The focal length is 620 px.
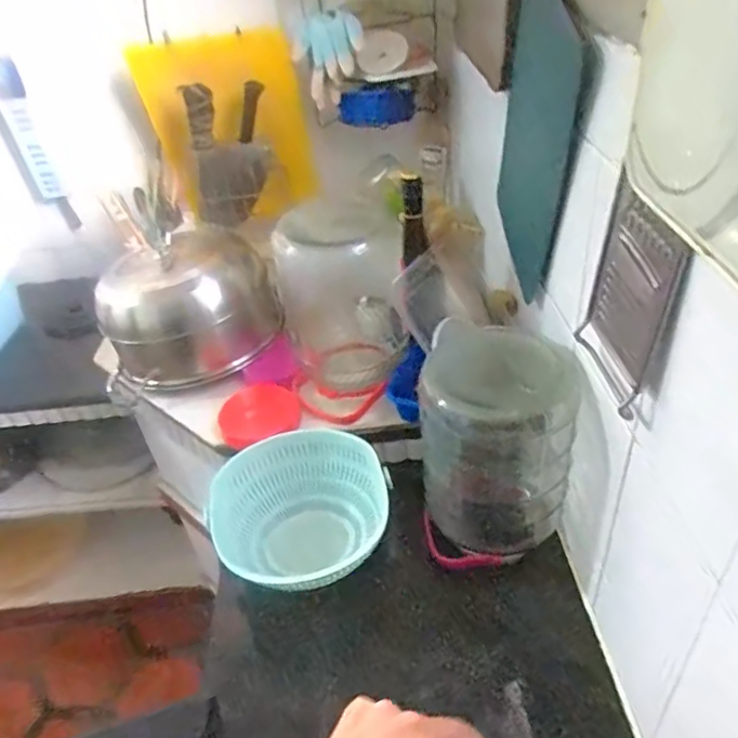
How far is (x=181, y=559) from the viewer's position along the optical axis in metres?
1.586

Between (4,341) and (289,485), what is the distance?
0.676 meters

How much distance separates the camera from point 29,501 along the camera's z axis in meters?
1.403

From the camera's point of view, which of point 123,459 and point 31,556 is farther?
point 31,556

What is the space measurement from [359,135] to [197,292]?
51.3 centimetres

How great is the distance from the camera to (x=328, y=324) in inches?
38.32

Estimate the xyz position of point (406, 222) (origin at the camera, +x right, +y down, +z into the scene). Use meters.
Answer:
(0.051, -0.199, 0.839)

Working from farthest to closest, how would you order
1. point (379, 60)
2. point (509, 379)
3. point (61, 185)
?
point (61, 185) > point (379, 60) > point (509, 379)

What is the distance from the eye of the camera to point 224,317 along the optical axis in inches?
37.01

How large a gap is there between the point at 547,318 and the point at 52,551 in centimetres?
141.3

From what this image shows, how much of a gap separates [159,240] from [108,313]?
0.537 feet

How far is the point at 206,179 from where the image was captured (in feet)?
3.738

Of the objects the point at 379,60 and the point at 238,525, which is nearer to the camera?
the point at 238,525

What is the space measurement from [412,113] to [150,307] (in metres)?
0.642

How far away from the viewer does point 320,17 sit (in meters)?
1.071

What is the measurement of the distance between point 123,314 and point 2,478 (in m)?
0.699

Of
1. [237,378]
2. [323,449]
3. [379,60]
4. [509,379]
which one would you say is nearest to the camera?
[509,379]

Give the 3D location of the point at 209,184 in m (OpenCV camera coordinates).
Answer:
(-0.298, -0.345, 1.155)

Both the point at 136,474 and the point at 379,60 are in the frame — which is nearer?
the point at 379,60

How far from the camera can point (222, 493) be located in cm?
84.6

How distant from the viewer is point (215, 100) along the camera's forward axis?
108.8 cm

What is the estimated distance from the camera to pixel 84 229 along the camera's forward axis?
1.425 metres

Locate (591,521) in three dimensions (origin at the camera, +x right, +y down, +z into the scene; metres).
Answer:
(0.257, 0.176, 0.716)
